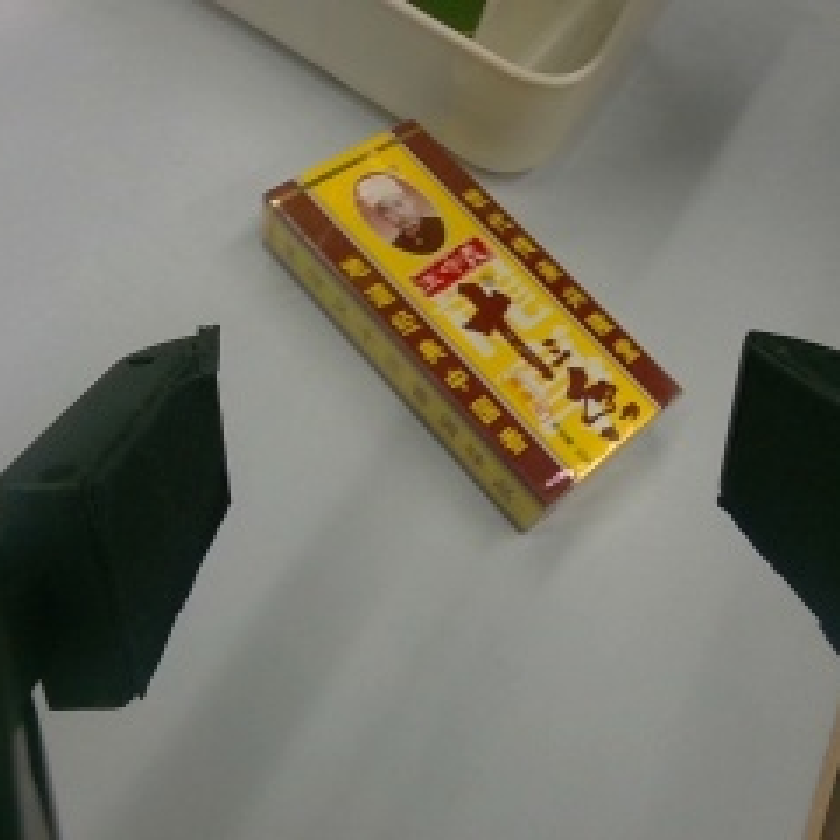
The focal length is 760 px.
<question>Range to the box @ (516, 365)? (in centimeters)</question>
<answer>It's about 20.9 centimeters away.</answer>
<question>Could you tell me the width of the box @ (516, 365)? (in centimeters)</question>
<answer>Maybe 6.1 centimeters.</answer>
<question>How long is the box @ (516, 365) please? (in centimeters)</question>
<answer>Around 11.8 centimeters long.</answer>
